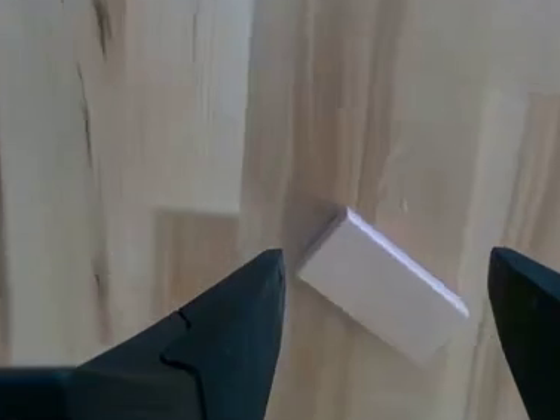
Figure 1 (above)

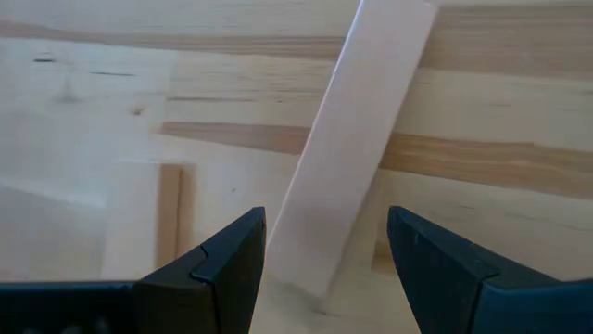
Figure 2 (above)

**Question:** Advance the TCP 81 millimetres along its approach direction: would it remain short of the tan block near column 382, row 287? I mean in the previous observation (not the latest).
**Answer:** no

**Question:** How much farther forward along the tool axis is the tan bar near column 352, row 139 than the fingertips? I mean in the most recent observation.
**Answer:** 19 millimetres

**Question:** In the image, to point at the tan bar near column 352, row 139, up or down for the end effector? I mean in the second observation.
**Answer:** up

